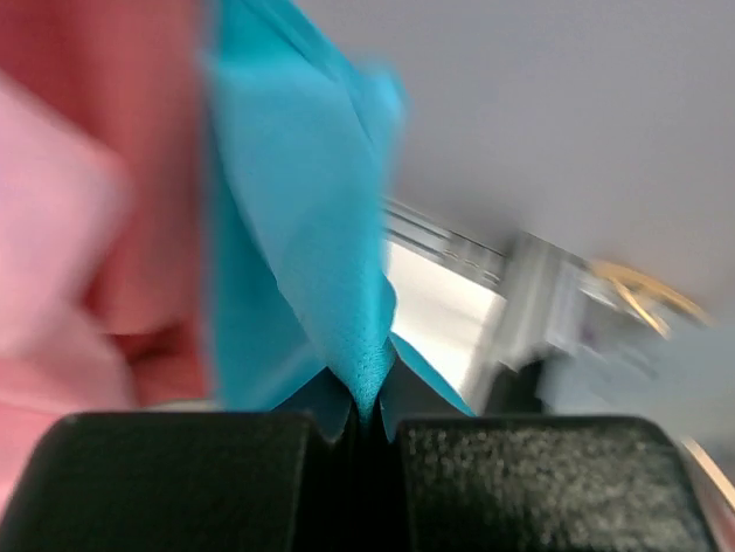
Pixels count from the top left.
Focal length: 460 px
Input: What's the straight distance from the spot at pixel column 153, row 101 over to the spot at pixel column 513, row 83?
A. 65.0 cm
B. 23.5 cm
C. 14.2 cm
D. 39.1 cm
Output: D
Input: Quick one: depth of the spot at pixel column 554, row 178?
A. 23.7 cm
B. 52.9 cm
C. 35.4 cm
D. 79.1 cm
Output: B
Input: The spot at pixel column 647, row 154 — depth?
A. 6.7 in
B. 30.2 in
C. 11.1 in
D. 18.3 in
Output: D
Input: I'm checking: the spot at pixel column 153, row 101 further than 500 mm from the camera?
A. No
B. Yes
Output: A
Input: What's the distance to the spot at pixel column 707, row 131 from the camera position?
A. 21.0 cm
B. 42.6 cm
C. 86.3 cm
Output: B
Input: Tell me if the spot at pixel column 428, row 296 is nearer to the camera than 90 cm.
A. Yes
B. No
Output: A
